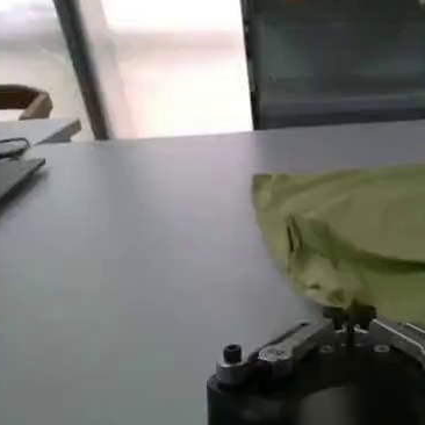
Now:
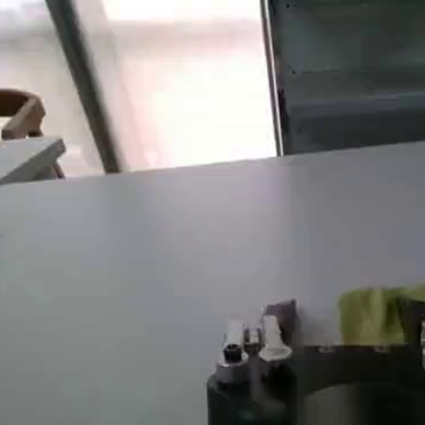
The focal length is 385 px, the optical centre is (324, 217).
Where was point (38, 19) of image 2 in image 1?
[49, 25]
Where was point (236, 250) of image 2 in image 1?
[200, 176]
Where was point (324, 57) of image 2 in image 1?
[297, 67]
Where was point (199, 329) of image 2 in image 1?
[174, 203]
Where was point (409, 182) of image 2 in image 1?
[319, 147]
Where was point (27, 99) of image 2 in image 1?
[37, 94]
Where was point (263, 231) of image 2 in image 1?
[218, 168]
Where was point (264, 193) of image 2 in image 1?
[223, 151]
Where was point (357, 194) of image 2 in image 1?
[283, 152]
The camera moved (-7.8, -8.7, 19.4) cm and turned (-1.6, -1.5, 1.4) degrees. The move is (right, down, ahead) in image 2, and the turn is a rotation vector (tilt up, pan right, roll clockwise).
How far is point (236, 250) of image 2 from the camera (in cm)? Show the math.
In image 1: (200, 176)
Lens distortion: small
With the camera's turn undone = (200, 176) rotated by (1.6, 1.5, -1.4) degrees = (210, 168)
Disparity in y = 168 - 250 = -82 px
Pixels from centre = 168 - 217 = -49 px
Depth = (focal length * move down - pixels from centre * move ahead) / disparity = (385 * (-8.7) - (-49) * 19.4) / (-82) = (-3349.5 - (-950.6)) / (-82) = -2398.9 / (-82) = 29.3 cm
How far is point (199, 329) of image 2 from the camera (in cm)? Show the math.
In image 1: (174, 203)
Lens distortion: small
With the camera's turn undone = (174, 203) rotated by (1.6, 1.5, -1.4) degrees = (185, 196)
Disparity in y = 196 - 329 = -133 px
Pixels from centre = 196 - 217 = -21 px
Depth = (focal length * move down - pixels from centre * move ahead) / disparity = (385 * (-8.7) - (-21) * 19.4) / (-133) = (-3349.5 - (-407.4)) / (-133) = -2942.1 / (-133) = 22.1 cm
